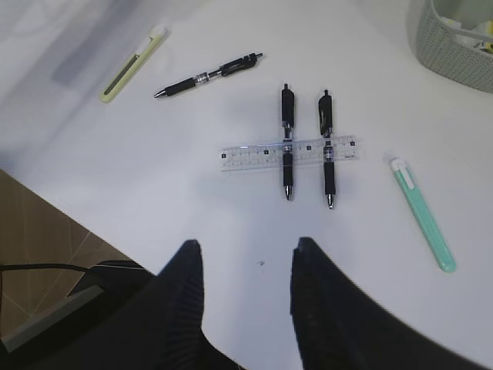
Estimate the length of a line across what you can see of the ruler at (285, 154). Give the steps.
Physical span ≈ 16.3 cm
Endpoints: (220, 160), (358, 148)
Span in pixels = √((358 − 220)² + (160 − 148)²) = 139 px
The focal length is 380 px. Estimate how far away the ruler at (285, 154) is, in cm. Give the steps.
Distance = focal length × physical span ÷ span in pixels = 380 × 16.3 ÷ 139 = 44.6 cm
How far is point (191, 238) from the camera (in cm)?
43.2
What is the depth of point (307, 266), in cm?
9.8
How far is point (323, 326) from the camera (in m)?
0.08
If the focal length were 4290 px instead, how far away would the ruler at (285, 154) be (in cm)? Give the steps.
Distance = focal length × physical span ÷ span in pixels = 4290 × 16.3 ÷ 139 = 503.1 cm
